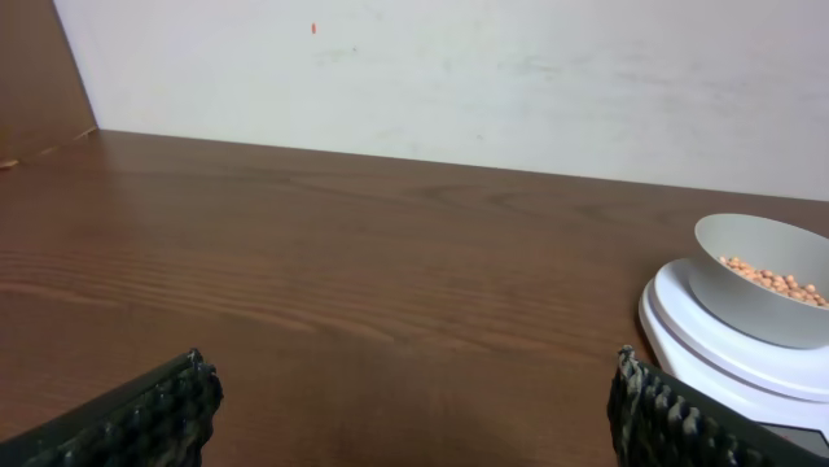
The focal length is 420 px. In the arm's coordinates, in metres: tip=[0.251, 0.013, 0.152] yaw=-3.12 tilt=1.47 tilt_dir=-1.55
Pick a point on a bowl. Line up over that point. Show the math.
Bowl: pixel (779, 247)
Spot straight below the gripper: below the picture
Offset right in the picture ≈ 0.304 m
Offset up in the picture ≈ 0.223 m
Picture right, in the arm's axes = (cos(yaw), sin(yaw)) = (cos(-3.12), sin(-3.12)) = (-1.000, -0.022)
Picture up, in the arm's axes = (-sin(yaw), cos(yaw)) = (0.022, -1.000)
Move = offset right × picture right + offset up × picture up = 0.304 × (-1.000, -0.022) + 0.223 × (0.022, -1.000) = (-0.299, -0.230) m
Target = tip + move = (0.251, 0.013) + (-0.299, -0.230) = (-0.048, -0.217) m
Length of the move = √((-0.299)² + (-0.230)²) = 0.377 m
Lined up before the move (within 0.02 m)? 0.377 ≥ 0.02, so no
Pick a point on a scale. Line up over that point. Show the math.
Scale: pixel (764, 378)
Spot straight below the gripper: below the picture
Offset right in the picture ≈ 0.234 m
Offset up in the picture ≈ 0.118 m
Picture right, in the arm's axes = (cos(yaw), sin(yaw)) = (cos(-3.12), sin(-3.12)) = (-1.000, -0.022)
Picture up, in the arm's axes = (-sin(yaw), cos(yaw)) = (0.022, -1.000)
Move = offset right × picture right + offset up × picture up = 0.234 × (-1.000, -0.022) + 0.118 × (0.022, -1.000) = (-0.231, -0.123) m
Target = tip + move = (0.251, 0.013) + (-0.231, -0.123) = (0.020, -0.110) m
Length of the move = √((-0.231)² + (-0.123)²) = 0.262 m
Lined up before the move (within 0.02 m)? 0.262 ≥ 0.02, so no
